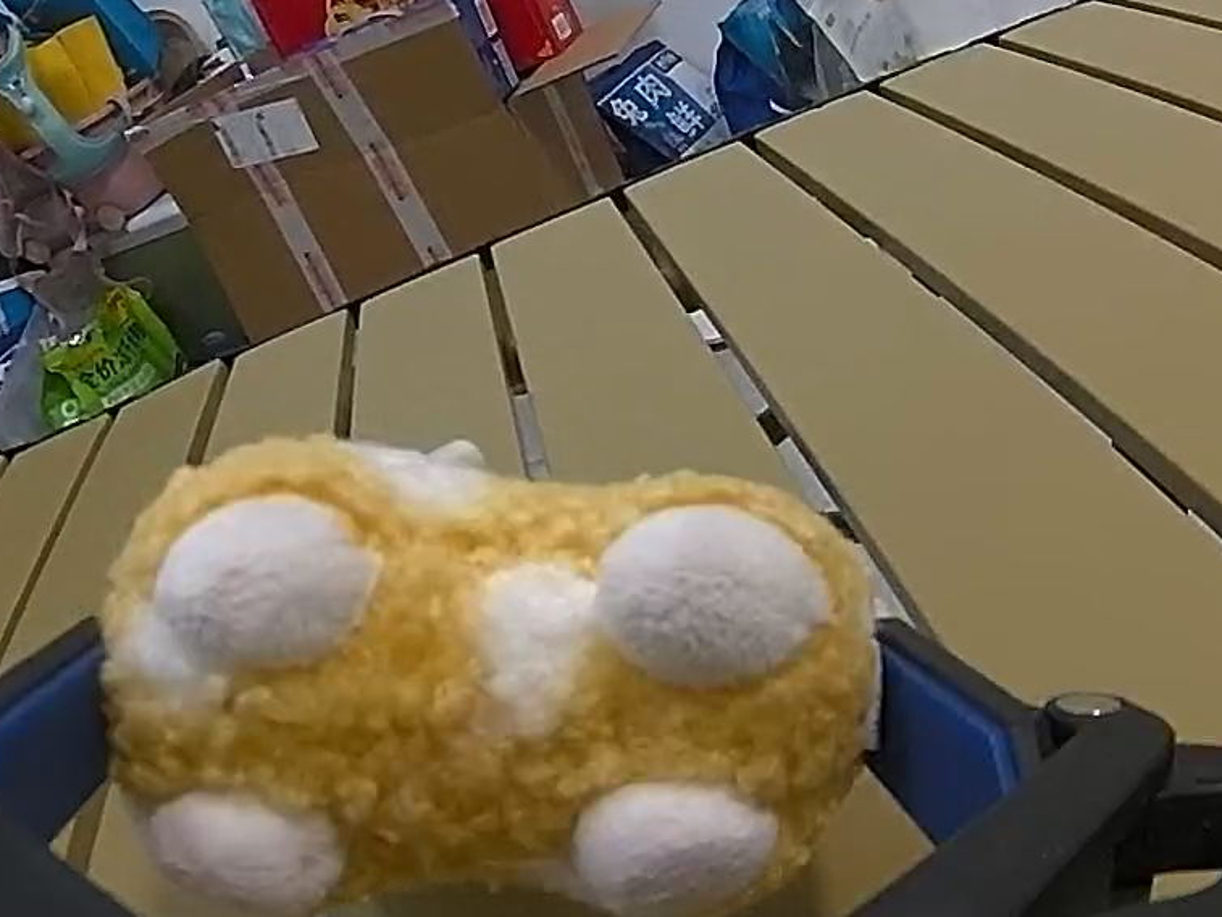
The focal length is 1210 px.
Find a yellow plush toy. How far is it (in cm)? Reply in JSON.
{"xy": [380, 669], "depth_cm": 11.6}
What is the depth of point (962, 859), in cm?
6.9
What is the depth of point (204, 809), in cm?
11.4
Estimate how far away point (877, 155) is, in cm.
41.0
